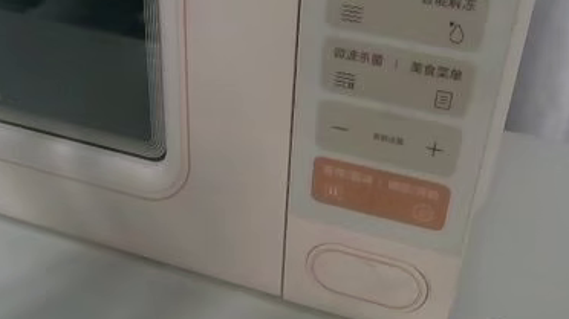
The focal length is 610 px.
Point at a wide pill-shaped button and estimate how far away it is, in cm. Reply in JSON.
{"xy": [370, 277], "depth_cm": 27.3}
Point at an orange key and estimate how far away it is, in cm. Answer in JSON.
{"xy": [380, 194], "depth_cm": 25.2}
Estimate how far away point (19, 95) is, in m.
0.298
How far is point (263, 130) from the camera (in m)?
0.256
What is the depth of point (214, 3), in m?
0.237
